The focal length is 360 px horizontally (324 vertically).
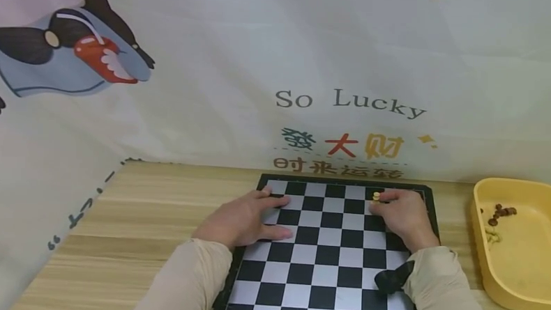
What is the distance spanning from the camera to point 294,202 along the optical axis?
24.61 inches

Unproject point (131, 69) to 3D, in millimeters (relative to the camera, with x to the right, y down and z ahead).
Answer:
(-201, -137, 575)

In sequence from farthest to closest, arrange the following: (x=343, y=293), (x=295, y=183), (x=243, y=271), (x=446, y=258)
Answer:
(x=295, y=183) → (x=243, y=271) → (x=343, y=293) → (x=446, y=258)

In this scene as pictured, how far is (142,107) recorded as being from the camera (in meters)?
0.64

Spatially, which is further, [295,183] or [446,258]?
[295,183]

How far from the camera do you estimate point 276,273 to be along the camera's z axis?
0.53 meters

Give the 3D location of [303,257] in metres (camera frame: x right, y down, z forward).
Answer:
(0.042, 0.172, 0.538)

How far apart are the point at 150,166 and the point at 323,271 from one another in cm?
42.6

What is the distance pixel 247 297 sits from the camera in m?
0.50

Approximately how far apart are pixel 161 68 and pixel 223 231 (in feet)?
0.88

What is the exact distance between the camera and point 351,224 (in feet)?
1.89

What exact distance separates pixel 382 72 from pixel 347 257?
304 millimetres

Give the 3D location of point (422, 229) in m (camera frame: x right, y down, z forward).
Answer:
(0.198, 0.114, 0.459)

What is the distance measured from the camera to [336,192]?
63.5 centimetres

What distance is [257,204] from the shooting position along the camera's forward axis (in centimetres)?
55.0

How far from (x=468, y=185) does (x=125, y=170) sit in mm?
655

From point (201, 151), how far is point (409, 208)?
0.40 m

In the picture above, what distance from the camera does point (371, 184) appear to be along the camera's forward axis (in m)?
0.65

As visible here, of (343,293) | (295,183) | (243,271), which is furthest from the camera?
(295,183)

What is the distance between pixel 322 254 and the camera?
1.774 feet

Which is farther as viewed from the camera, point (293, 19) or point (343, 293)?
point (343, 293)

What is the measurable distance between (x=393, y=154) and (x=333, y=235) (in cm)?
18.1

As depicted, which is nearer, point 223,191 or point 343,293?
point 343,293
